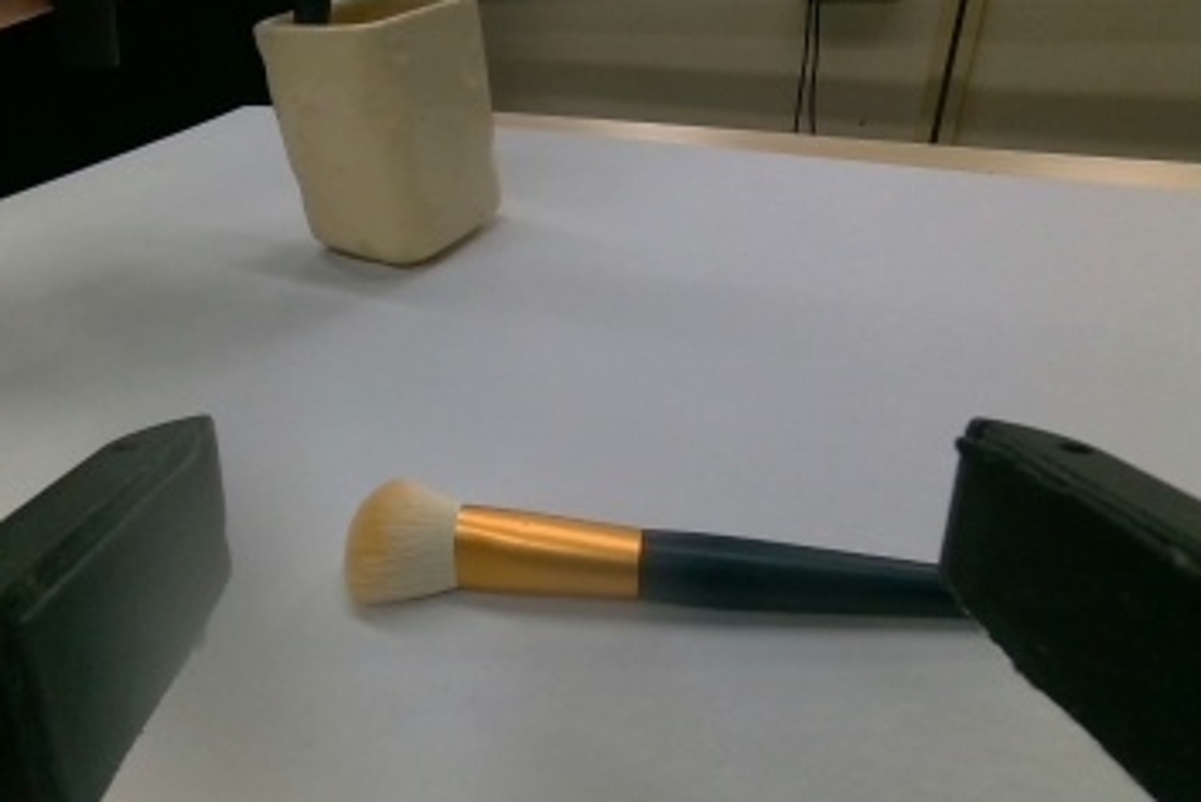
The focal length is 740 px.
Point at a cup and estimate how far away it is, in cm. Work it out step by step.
Location: (390, 124)
Edges: (279, 134), (489, 106)
Span in the image = sqrt((489 - 279)^2 + (134 - 106)^2) = 212 px
Physical span ≈ 9.8 cm
Depth = focal length * physical span / span in the image = 740 * 9.8 / 212 = 34.2 cm
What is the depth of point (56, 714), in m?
0.058
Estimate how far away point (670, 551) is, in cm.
17.9
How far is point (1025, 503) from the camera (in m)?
0.078
